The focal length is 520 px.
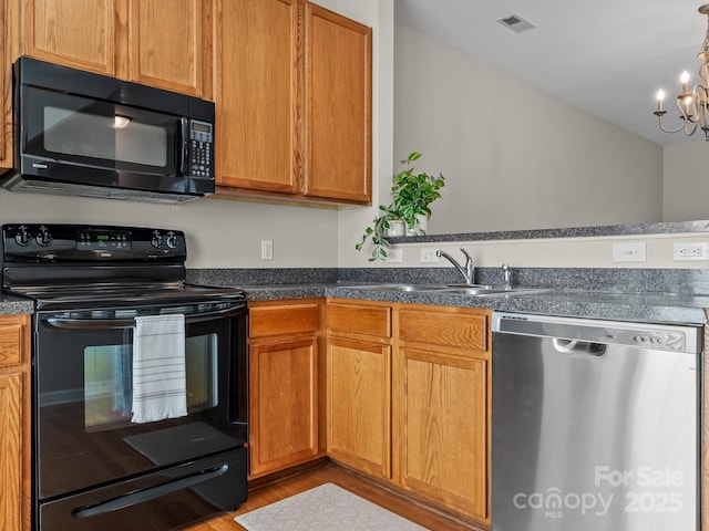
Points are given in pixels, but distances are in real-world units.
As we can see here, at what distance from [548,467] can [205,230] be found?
1913mm

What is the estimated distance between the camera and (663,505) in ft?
4.56

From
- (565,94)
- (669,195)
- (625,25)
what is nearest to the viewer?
(625,25)

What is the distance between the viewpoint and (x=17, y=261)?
6.76 feet

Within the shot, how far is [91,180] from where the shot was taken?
200cm

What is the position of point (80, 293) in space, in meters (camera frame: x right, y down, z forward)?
(-1.00, 0.10, 1.91)

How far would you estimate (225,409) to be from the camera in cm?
213

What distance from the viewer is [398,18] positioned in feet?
11.4

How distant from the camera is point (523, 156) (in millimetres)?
4418

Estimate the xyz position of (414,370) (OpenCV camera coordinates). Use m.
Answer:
(0.24, 0.42, 2.12)

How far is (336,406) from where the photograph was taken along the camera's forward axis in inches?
99.1

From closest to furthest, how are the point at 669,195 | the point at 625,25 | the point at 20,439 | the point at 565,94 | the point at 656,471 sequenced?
the point at 656,471, the point at 20,439, the point at 625,25, the point at 565,94, the point at 669,195

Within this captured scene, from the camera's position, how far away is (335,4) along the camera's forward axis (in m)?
3.22

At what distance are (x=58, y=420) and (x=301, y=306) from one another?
109 cm

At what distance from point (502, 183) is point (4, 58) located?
335cm

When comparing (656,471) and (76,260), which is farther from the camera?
(76,260)

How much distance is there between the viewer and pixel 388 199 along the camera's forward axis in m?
3.05

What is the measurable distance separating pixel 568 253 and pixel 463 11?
1931mm

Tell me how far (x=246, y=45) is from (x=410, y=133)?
1.36 meters

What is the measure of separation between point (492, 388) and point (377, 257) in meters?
1.32

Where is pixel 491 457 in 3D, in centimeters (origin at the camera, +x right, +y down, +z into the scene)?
(48, 67, 183)

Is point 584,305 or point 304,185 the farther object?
point 304,185

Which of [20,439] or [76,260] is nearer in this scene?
[20,439]
